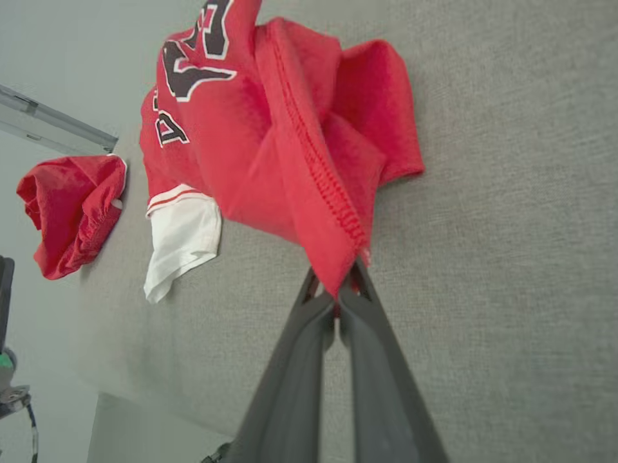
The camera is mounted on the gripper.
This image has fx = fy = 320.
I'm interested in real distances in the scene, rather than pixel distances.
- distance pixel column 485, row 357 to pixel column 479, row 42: 7 in
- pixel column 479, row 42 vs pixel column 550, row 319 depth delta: 2 in
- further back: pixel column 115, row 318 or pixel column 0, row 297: pixel column 115, row 318
